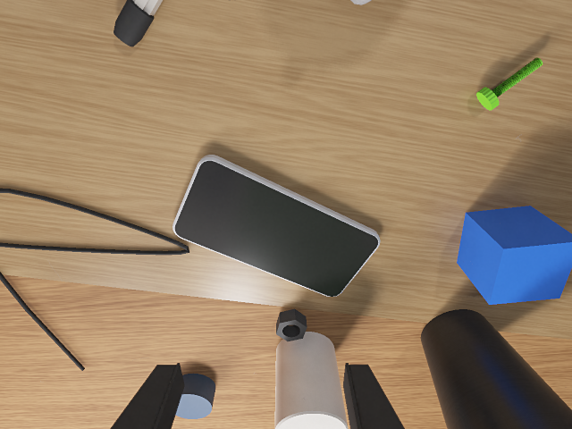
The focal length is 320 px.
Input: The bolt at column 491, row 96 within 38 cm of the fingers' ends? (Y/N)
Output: Y
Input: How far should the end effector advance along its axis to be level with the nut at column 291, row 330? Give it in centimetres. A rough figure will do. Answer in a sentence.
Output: The forward offset of the nut at column 291, row 330 from the gripper's fingertips along the gripper's pointing direction is 14 cm.
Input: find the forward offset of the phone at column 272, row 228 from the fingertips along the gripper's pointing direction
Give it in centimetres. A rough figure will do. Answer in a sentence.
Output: The fingertips would come level with the phone at column 272, row 228 after a forward move of 13 cm.
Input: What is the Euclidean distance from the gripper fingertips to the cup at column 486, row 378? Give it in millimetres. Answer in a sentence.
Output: The cup at column 486, row 378 is located 200 mm from the end effector's fingertips.
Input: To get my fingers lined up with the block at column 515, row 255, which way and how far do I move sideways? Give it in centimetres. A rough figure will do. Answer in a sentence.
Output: I need to move sideways to line up with the block at column 515, row 255, and the move is 16 cm to the right.
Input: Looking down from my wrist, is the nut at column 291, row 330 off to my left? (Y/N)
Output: N
